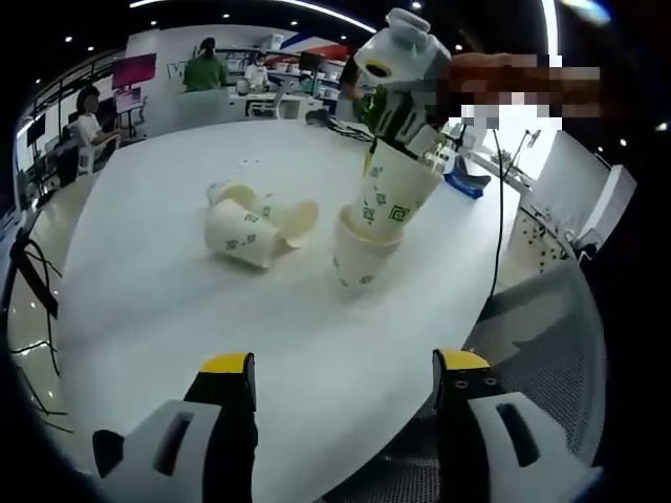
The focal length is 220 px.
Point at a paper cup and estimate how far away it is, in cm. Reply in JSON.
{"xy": [396, 186], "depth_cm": 18.3}
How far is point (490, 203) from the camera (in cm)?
75.7
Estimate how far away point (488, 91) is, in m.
0.149
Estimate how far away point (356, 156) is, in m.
0.719
